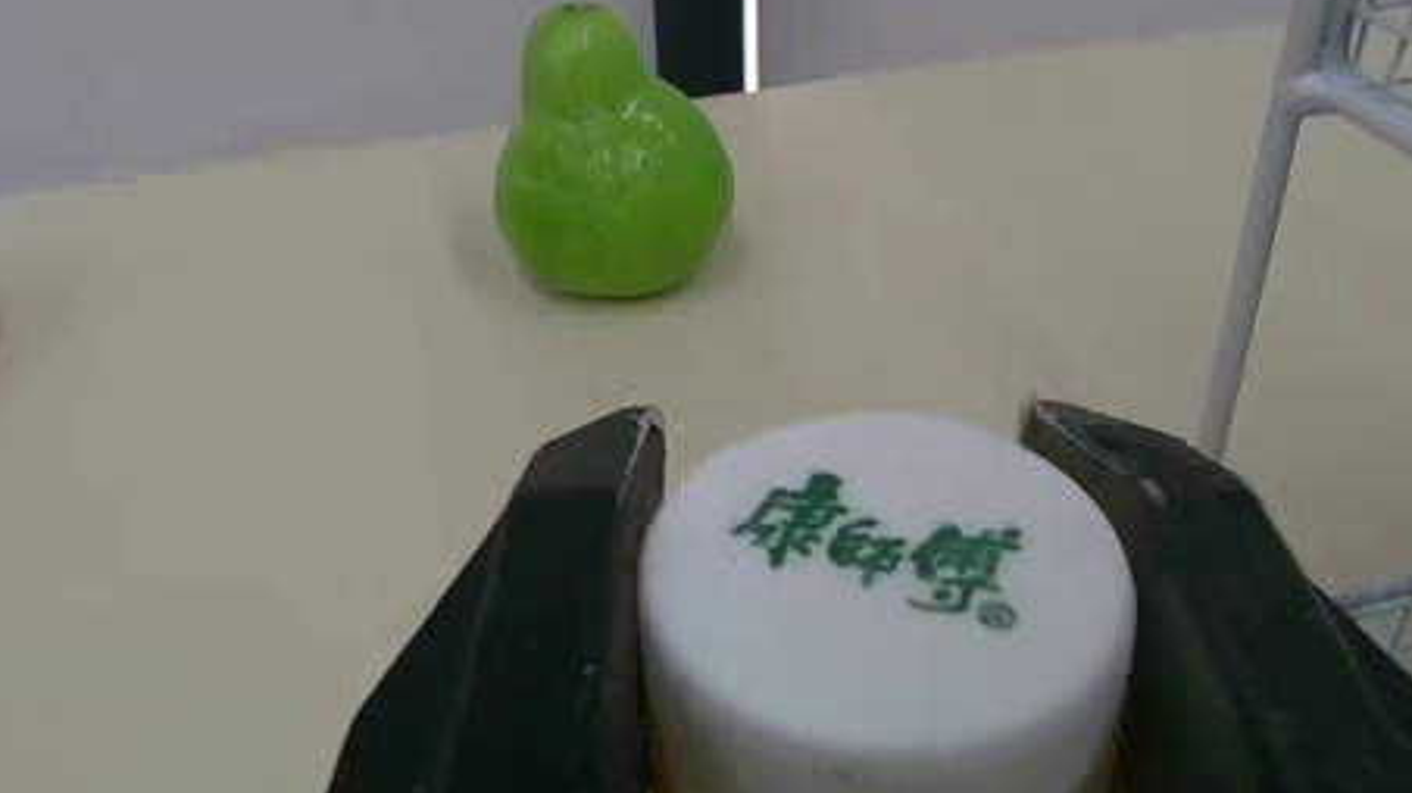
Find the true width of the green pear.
I'd estimate 68 millimetres.
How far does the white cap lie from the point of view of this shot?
Maybe 70 millimetres.
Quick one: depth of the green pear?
That's 361 millimetres.
